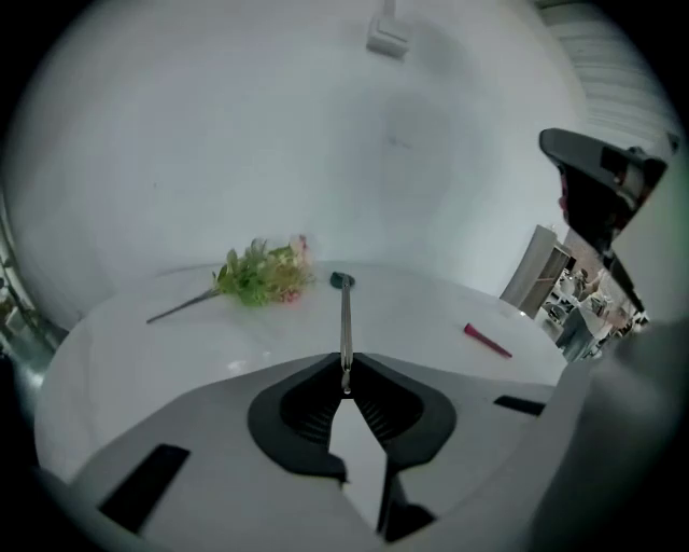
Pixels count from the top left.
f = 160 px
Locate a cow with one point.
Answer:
I can't spot any cow.
